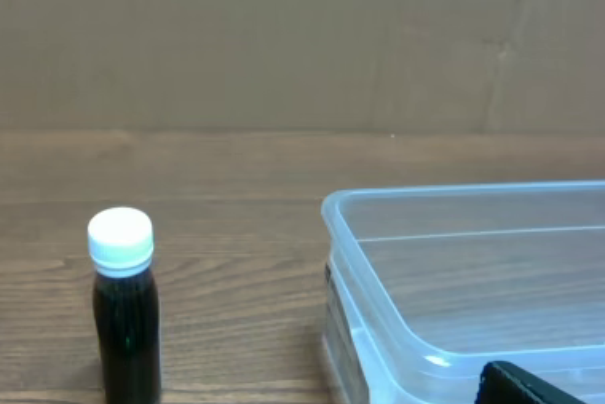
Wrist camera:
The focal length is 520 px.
What is the current distance between the fingertips and the container at <561, 277>? Use centimeters. Number only. 35.4
How much left-right adjustment before the fingers are lined up with the dark bottle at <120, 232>? Use centimeters. Number only. Use signs: + is right. -4.8
In gripper-forward terms, how far away is the dark bottle from the tips? Use centimeters. Number only. 13.3
